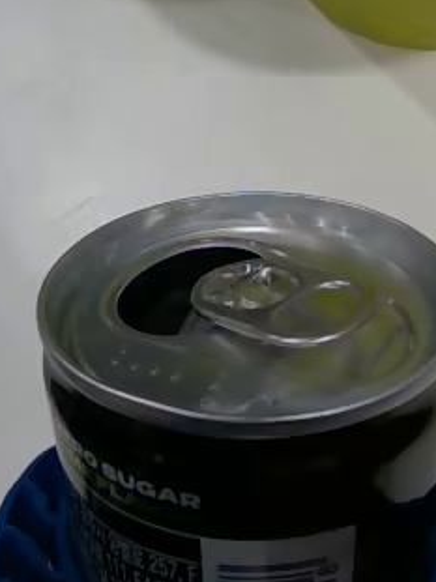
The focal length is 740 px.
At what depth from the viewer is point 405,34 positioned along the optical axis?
12.64 inches

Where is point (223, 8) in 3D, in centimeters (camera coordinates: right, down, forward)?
(0.3, -14.5, 36.3)

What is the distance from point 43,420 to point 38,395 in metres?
0.01

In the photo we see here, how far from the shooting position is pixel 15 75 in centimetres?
37.7

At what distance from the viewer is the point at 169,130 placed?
0.34m

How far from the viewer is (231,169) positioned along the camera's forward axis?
32.8cm

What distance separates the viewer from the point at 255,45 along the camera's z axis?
350mm

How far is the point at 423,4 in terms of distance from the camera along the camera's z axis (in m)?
0.30

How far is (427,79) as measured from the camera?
32.2 centimetres

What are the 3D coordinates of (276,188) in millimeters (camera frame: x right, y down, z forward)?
(26, -46, 320)

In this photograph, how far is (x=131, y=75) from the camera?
1.181ft

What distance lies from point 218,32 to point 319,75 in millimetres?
60

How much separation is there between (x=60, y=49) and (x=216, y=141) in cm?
10.8

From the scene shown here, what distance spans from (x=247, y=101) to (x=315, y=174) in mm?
52

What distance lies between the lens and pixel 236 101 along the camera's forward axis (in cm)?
34.1

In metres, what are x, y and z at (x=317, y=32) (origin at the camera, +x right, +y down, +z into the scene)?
(0.048, -0.126, 0.345)
